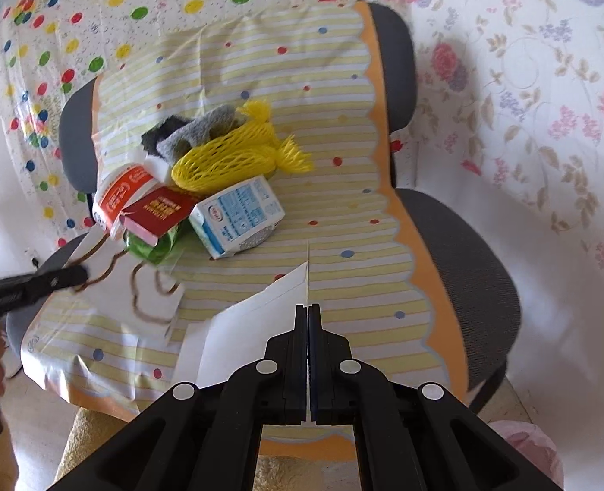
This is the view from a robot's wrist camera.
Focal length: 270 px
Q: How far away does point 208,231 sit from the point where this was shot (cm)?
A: Approximately 29 cm.
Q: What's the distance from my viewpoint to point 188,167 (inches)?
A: Approximately 11 in.
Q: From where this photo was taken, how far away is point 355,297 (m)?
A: Approximately 0.24 m.
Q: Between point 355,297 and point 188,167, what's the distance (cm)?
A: Approximately 24 cm.
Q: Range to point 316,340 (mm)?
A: Approximately 93 mm.
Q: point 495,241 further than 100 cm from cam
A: No.
